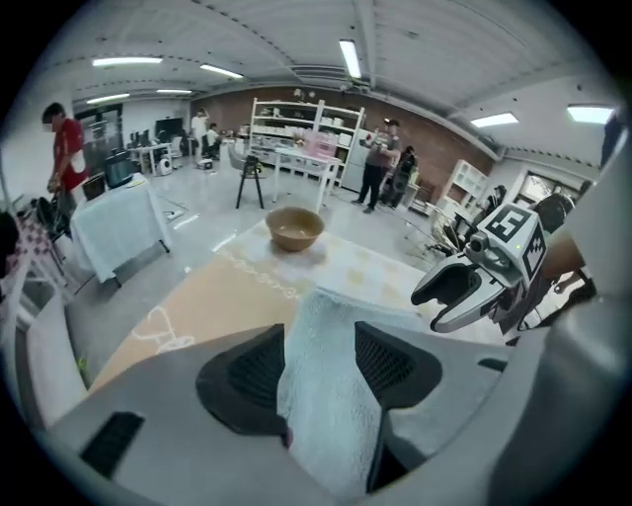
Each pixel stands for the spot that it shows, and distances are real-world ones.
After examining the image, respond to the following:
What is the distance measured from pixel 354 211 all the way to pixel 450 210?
9.291 ft

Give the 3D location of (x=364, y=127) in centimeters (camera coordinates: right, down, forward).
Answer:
(118.3, -304.2, 296.2)

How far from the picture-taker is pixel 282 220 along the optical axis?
308 mm

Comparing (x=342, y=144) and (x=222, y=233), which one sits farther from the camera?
(x=342, y=144)

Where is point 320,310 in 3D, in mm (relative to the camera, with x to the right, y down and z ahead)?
(5, 86, 204)

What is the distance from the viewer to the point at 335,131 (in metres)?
3.05

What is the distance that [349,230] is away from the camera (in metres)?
2.04

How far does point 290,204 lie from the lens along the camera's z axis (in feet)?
7.35

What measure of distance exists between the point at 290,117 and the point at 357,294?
459.9 cm

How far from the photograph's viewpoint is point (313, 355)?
0.15m

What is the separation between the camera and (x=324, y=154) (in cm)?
169.5

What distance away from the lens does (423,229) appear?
2783mm

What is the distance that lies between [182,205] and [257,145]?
3.05m

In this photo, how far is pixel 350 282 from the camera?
0.843ft

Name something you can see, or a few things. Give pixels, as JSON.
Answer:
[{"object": "towel", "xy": [330, 394]}]

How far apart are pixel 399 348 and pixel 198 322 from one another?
21.3 cm

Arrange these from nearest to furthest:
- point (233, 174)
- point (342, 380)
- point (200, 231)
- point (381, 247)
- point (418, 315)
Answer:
point (342, 380) < point (418, 315) < point (200, 231) < point (381, 247) < point (233, 174)

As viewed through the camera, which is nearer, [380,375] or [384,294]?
[380,375]
